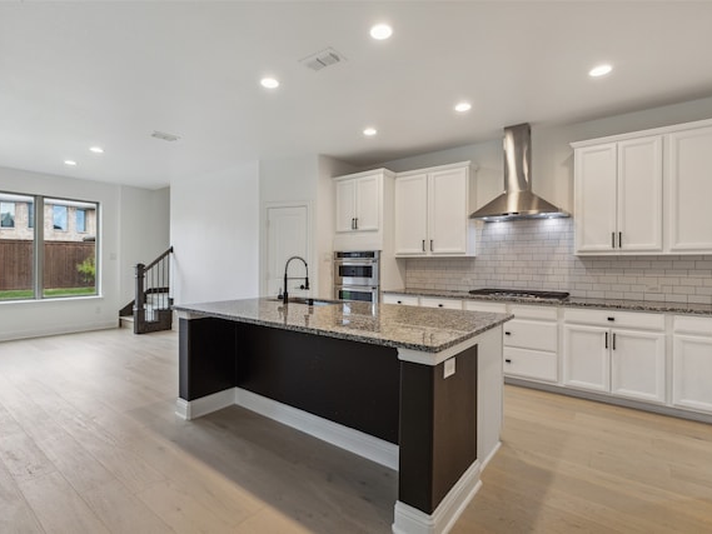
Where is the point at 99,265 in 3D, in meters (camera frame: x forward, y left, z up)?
(7.04, 4.93, 0.03)

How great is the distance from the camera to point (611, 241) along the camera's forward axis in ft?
12.0

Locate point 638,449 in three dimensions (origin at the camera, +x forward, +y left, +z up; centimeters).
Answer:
(268, -197, -128)

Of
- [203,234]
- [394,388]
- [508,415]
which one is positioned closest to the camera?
[394,388]

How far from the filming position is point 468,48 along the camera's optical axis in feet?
8.57

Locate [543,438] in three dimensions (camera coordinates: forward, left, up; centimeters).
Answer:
(282, -139, -127)

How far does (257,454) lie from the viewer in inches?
99.1

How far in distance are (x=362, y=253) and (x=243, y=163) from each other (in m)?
2.42

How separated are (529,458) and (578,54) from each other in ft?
9.21

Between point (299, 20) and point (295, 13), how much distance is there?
7 centimetres

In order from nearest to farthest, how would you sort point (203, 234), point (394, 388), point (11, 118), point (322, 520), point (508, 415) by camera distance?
point (322, 520)
point (394, 388)
point (508, 415)
point (11, 118)
point (203, 234)

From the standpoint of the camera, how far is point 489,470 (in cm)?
238

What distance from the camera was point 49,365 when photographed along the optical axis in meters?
4.53

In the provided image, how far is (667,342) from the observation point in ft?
10.5

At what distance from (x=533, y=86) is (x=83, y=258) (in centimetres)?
775

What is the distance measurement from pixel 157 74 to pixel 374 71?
1.72 m

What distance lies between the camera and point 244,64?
2798mm

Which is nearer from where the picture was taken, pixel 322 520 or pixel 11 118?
pixel 322 520

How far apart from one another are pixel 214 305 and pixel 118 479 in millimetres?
1323

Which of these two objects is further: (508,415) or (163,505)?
(508,415)

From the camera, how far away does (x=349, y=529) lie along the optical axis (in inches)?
71.9

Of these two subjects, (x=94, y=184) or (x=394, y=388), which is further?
(x=94, y=184)

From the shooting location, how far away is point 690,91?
130 inches
